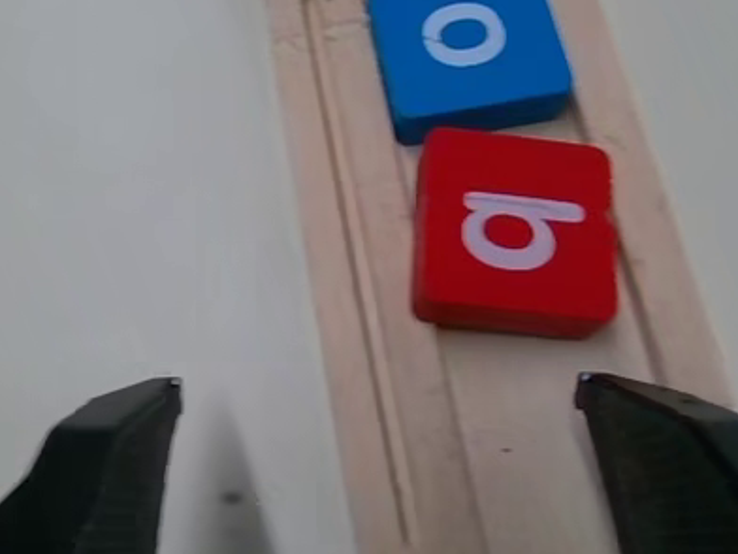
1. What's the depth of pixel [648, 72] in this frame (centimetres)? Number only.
15.0
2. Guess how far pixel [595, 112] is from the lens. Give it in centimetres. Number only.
14.0
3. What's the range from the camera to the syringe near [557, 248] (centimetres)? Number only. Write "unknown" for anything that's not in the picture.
unknown
